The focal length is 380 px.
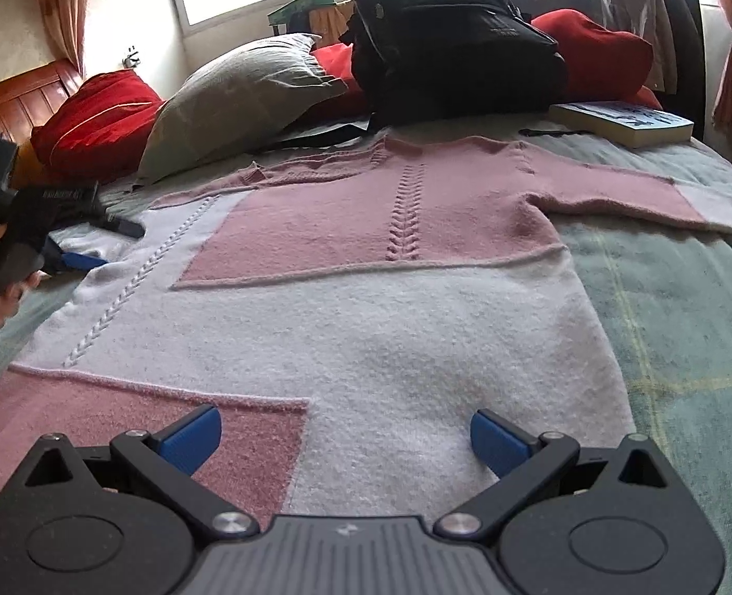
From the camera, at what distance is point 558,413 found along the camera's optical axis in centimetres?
14.2

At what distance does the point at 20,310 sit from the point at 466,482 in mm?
499

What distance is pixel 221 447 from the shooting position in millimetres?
156

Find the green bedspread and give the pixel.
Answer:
(683, 339)

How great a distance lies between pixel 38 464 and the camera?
5.6 cm

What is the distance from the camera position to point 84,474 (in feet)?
0.187

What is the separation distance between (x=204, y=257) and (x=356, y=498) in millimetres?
238

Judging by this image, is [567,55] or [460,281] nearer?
[460,281]

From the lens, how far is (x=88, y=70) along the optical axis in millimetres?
1240

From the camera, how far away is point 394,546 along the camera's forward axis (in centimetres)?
5.0

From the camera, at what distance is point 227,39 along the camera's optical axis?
2029mm

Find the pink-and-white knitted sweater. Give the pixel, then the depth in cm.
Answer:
[361,296], 22.4 cm

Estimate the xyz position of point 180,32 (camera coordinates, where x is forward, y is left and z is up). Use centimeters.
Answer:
(200.5, 125.1, 188.2)

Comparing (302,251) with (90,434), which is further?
(302,251)

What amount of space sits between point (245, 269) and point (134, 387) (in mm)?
118

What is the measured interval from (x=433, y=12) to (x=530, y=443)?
2.073 ft

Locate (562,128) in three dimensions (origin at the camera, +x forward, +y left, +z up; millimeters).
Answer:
(505, -305, 264)

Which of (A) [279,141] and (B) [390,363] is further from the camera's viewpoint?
(A) [279,141]

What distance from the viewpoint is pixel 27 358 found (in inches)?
9.25
